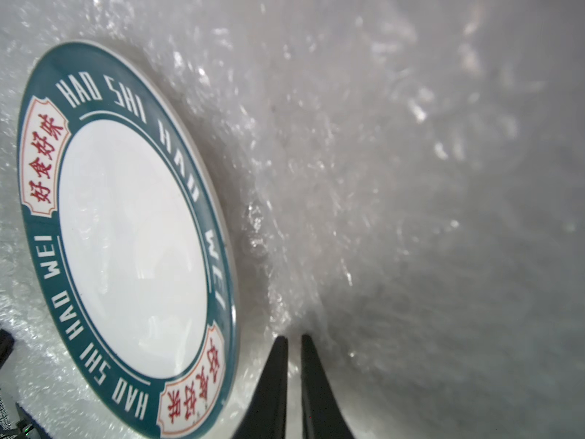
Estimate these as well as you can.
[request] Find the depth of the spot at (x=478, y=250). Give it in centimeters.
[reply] Depth: 6.3 cm.
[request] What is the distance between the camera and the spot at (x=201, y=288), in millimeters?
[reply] Close to 115 mm.
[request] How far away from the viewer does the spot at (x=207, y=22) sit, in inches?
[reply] The camera is 3.3 in from the spot at (x=207, y=22).
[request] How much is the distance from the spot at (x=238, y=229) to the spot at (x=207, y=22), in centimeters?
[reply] About 7.0 cm apart.
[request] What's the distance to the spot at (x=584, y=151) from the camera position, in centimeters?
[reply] I'd say 5.0 cm.
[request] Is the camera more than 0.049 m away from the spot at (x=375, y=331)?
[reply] Yep.
